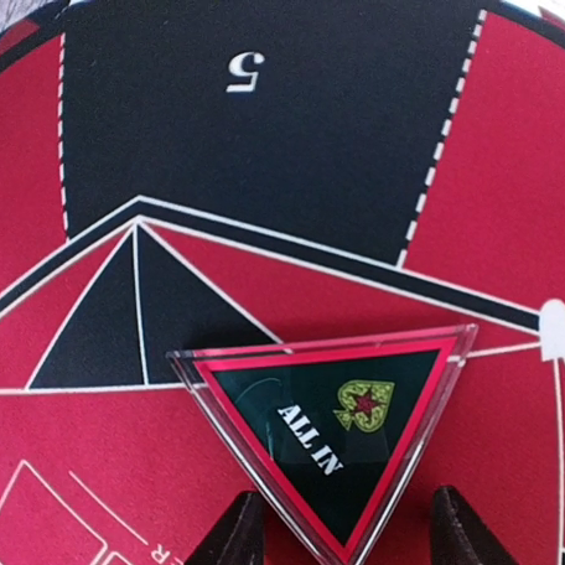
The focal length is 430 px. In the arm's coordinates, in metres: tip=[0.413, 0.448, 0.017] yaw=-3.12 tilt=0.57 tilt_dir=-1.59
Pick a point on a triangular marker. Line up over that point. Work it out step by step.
Triangular marker: pixel (326, 421)
Going straight down, the gripper lands at: (347, 510)
Offset right in the image: about -0.005 m
Offset up in the image: about 0.023 m
Image right, in the arm's axes = (cos(yaw), sin(yaw)) = (cos(-3.12), sin(-3.12)) = (-1.000, -0.022)
Image up, in the arm's axes = (-sin(yaw), cos(yaw)) = (0.022, -1.000)
Move = offset right * image right + offset up * image up = -0.005 * (-1.000, -0.022) + 0.023 * (0.022, -1.000) = (0.006, -0.023) m
Goal = tip + move = (0.413, 0.448) + (0.006, -0.023) = (0.419, 0.425) m
Distance to move = sqrt(0.006^2 + (-0.023)^2) = 0.024 m
Lined up before moving (within 0.02 m)? 0.024 >= 0.02, so no
